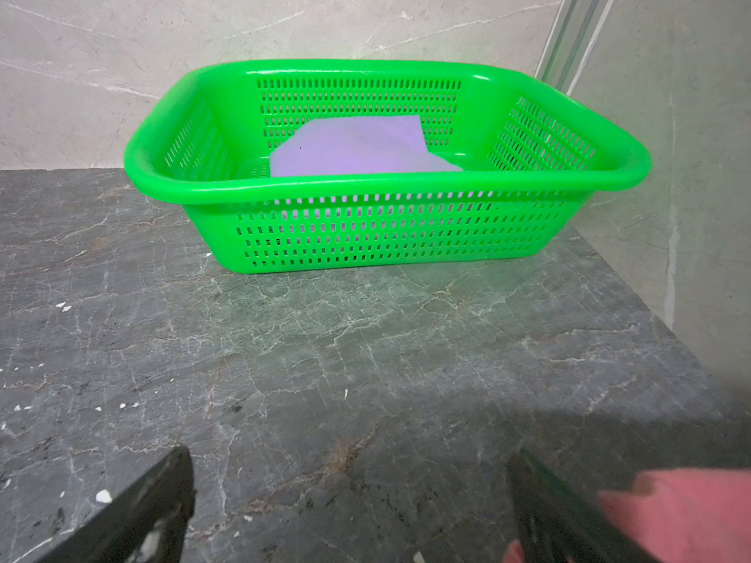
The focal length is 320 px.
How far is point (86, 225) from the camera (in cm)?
30.5
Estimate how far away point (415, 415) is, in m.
0.193
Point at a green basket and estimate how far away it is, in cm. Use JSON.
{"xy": [538, 151], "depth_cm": 31.4}
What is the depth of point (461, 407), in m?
0.198
